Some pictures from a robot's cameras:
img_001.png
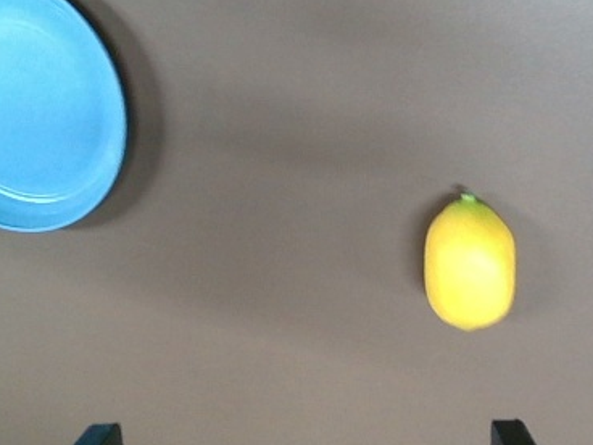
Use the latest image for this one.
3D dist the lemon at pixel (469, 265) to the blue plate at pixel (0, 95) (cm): 37.0
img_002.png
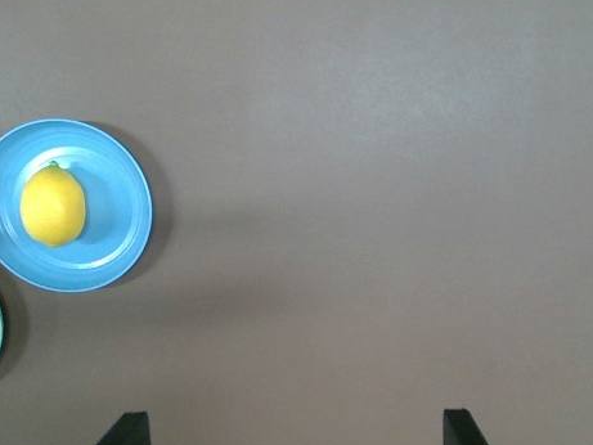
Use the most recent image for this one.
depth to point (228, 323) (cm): 62.6
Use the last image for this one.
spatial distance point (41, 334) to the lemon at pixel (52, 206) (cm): 19.0
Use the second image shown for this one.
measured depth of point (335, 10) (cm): 56.7
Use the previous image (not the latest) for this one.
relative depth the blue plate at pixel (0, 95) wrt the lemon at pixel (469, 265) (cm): 10.3
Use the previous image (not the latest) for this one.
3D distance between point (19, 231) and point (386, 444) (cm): 34.4
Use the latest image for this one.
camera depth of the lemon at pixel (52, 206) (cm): 54.8
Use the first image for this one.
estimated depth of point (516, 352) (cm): 46.4
